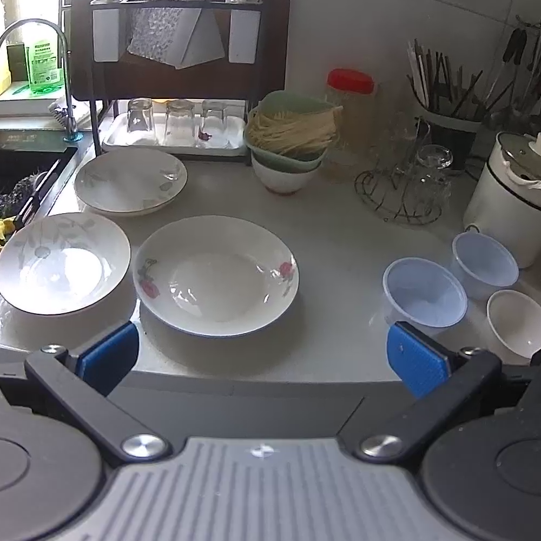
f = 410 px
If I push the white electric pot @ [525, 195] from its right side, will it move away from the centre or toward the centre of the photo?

toward the centre

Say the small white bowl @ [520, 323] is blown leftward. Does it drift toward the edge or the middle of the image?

the middle

